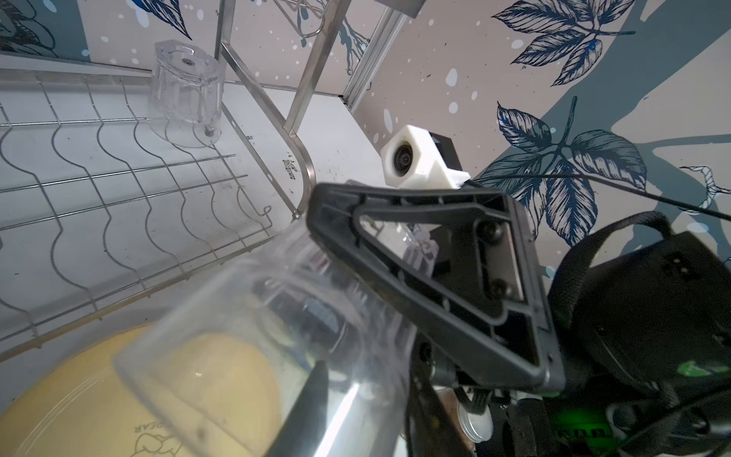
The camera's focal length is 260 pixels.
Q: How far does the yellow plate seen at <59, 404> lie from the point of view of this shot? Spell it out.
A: Nineteen centimetres.
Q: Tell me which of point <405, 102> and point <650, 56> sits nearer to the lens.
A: Point <650, 56>.
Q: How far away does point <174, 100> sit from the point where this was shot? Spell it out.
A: Thirty-one centimetres.
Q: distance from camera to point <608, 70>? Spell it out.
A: Forty-two centimetres.
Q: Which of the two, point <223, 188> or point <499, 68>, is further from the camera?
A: Point <499, 68>.
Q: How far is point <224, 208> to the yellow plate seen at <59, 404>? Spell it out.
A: Twenty-four centimetres.
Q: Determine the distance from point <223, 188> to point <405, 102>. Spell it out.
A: Fifty-one centimetres.
